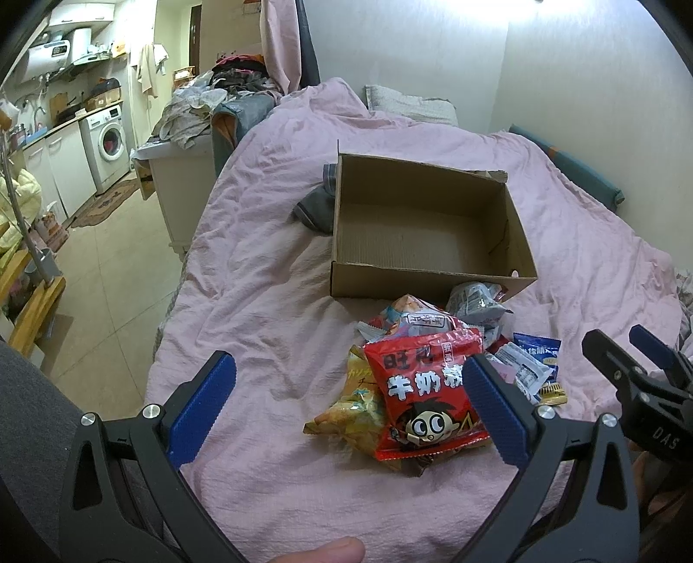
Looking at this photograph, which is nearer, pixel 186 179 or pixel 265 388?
pixel 265 388

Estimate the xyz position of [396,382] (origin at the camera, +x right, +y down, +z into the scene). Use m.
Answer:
(0.036, 0.077, 0.186)

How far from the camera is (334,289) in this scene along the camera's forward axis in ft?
1.113

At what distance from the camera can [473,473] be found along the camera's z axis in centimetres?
17.9

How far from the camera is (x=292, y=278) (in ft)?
1.223

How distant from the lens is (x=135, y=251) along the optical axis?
3.665ft

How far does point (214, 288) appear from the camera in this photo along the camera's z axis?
0.343m

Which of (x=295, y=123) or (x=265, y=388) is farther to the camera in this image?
(x=295, y=123)

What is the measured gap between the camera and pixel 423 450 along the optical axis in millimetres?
171

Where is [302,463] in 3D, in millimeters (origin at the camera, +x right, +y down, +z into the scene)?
(-39, 161, 190)

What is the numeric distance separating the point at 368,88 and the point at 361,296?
5.251ft

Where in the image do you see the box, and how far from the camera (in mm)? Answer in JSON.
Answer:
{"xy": [425, 282], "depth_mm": 308}

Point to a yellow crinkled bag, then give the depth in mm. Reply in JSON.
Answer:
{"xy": [355, 407], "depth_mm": 191}

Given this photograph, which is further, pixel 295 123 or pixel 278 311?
pixel 295 123

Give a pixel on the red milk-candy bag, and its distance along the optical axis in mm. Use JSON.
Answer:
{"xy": [425, 399], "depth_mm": 179}

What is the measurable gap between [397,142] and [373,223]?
0.675 metres

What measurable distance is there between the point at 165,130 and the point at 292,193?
613 millimetres

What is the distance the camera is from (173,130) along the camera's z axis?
2.117 feet

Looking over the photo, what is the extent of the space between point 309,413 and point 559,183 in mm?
1275

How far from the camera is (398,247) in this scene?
0.414m
